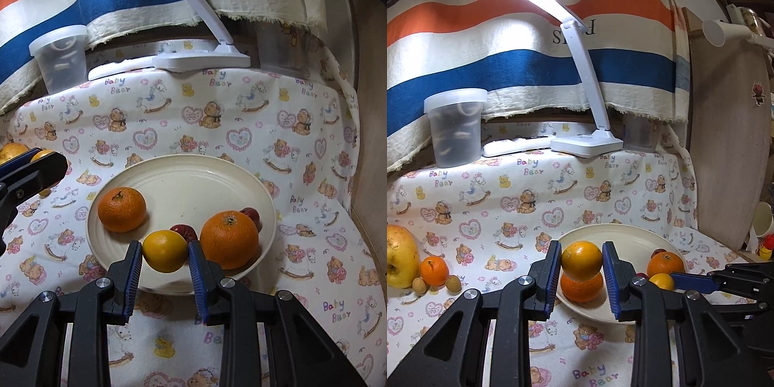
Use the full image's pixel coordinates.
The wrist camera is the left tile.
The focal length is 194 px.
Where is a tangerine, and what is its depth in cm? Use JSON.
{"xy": [121, 209], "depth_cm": 17.9}
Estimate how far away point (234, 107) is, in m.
0.223
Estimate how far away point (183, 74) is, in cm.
20.8
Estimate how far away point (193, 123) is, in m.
0.246
